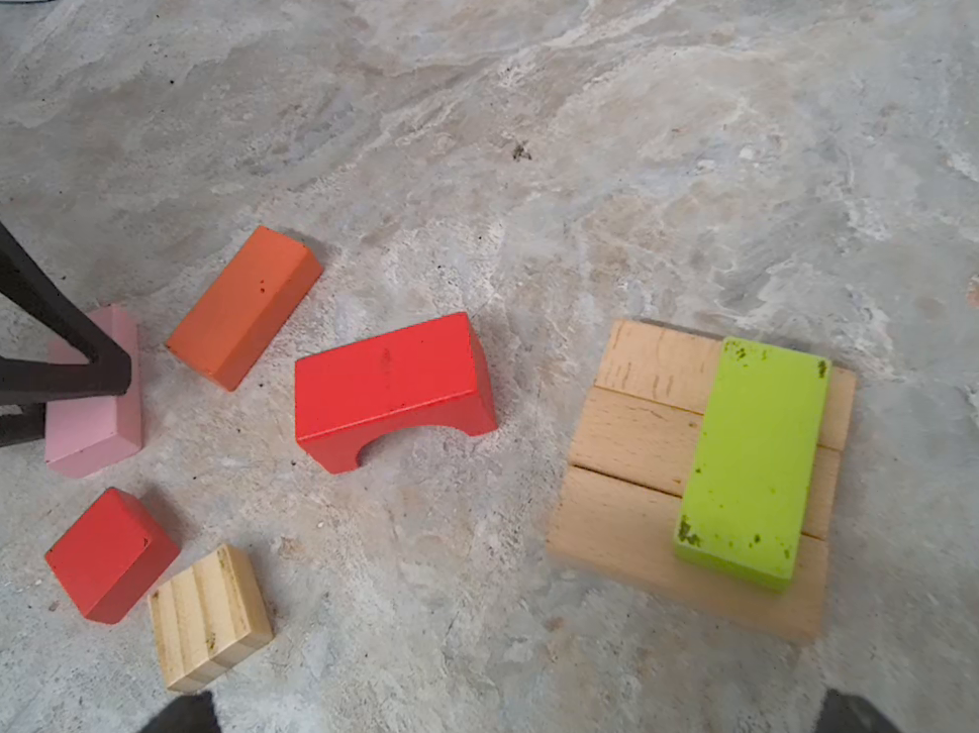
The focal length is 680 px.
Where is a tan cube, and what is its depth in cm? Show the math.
Position in the image: (207, 610)
Endpoints: (176, 574), (235, 665)
Size in pixels = √((235 - 176)² + (665 - 574)²) = 108 px
Physical size ≈ 3.3 cm
Distance = focal length × physical size / size in pixels = 680 × 3.3 / 108 = 20.8 cm
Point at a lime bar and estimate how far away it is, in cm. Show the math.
Position in the image: (740, 530)
Endpoints: (730, 574), (777, 347)
Size in pixels = √((777 - 730)² + (574 - 347)²) = 232 px
Physical size ≈ 6.1 cm
Distance = focal length × physical size / size in pixels = 680 × 6.1 / 232 = 17.9 cm
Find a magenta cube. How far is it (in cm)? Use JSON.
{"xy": [93, 433], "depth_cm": 25.0}
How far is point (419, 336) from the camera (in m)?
0.222
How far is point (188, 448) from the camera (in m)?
0.256
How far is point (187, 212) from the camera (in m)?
0.318
